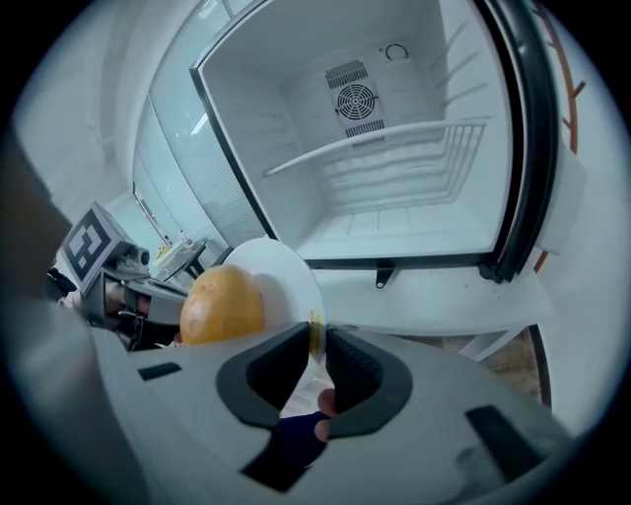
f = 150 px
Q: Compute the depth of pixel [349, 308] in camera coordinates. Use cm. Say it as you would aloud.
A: twenty-three centimetres
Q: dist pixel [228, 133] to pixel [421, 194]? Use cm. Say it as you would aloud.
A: forty-three centimetres
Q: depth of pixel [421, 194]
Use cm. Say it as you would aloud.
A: thirty-one centimetres
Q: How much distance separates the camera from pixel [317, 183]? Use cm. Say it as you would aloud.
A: forty centimetres
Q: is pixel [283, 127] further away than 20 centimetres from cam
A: yes
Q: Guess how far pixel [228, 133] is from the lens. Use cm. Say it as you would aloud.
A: eighteen centimetres
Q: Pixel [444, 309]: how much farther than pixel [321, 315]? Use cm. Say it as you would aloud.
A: six centimetres
